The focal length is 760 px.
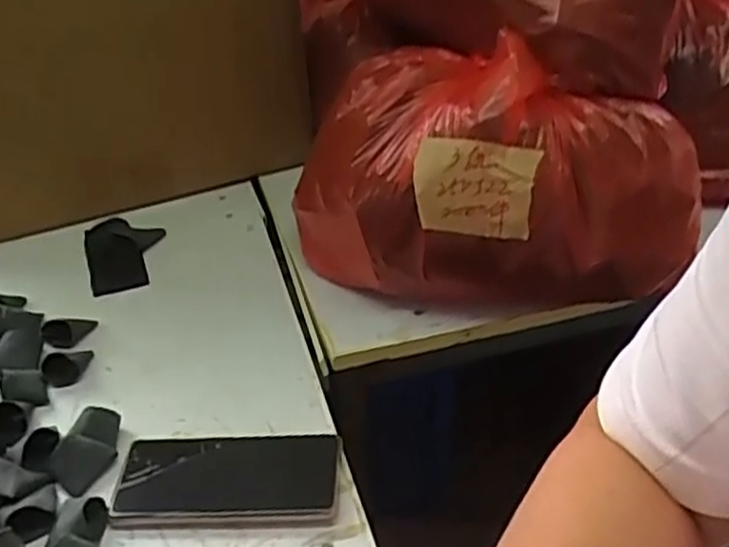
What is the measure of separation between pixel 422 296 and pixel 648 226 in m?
0.20

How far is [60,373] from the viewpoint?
0.65m

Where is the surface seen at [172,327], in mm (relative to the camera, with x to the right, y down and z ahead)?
(-181, 51, 715)

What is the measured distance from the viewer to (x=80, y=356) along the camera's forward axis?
0.66m

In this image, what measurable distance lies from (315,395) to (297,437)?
0.05 meters

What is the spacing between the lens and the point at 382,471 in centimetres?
98.6

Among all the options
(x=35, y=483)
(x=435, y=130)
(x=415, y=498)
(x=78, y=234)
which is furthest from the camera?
(x=415, y=498)

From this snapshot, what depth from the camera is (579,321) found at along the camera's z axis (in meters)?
0.74

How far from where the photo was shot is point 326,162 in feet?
2.21

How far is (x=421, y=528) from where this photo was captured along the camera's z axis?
107.0 cm

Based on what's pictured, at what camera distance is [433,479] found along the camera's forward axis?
40.67 inches

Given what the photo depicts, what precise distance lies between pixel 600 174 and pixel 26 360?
52.1 centimetres

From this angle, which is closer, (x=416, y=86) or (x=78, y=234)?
(x=416, y=86)

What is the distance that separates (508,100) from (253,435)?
33.0 cm

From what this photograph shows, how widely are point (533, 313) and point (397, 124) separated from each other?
0.21 metres

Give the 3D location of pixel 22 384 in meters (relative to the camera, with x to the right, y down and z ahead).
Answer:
(-0.284, 0.092, 0.627)

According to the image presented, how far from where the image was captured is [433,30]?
3.018 feet

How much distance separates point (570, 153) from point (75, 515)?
46.5 centimetres

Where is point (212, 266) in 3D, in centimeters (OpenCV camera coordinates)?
(-15.8, -0.7, 78.5)

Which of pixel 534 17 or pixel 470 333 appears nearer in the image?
pixel 534 17

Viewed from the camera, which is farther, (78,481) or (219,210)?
(219,210)

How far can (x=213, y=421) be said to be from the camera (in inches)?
23.54

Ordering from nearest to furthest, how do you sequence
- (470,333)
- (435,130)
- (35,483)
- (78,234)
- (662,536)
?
(662,536) → (35,483) → (435,130) → (470,333) → (78,234)
